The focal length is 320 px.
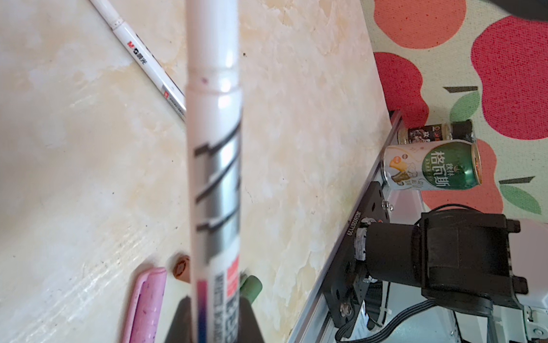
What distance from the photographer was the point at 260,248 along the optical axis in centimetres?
28.4

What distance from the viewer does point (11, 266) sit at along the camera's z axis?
13.2 cm

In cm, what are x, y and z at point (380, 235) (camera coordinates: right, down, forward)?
(11.7, 6.5, 41.9)

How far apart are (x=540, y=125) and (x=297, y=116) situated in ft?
1.47

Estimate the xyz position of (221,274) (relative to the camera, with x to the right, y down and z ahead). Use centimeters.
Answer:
(-1.1, 1.8, 6.5)

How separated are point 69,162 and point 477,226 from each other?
0.37 meters

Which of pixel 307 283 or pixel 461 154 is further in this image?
pixel 461 154

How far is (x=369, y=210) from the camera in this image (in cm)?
47.4

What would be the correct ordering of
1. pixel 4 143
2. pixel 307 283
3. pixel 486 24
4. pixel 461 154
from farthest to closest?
pixel 486 24 > pixel 461 154 > pixel 307 283 > pixel 4 143

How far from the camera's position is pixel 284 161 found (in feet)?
1.05

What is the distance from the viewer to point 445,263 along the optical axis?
371 mm

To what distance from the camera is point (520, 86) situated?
1.858 ft

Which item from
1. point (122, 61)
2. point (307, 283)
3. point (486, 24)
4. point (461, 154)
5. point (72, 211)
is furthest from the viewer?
point (486, 24)

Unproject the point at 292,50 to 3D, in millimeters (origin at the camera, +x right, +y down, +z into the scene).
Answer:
(17, -121, 342)

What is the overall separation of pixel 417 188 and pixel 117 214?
464 millimetres

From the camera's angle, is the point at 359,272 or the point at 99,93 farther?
the point at 359,272

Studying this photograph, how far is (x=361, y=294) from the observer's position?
0.41 m

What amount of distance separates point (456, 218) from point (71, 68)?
14.75 inches

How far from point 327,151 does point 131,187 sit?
0.26m

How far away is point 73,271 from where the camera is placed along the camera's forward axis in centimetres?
15.5

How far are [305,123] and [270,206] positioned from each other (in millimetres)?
104

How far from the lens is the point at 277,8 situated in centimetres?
32.3

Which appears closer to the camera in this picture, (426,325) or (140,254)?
(140,254)
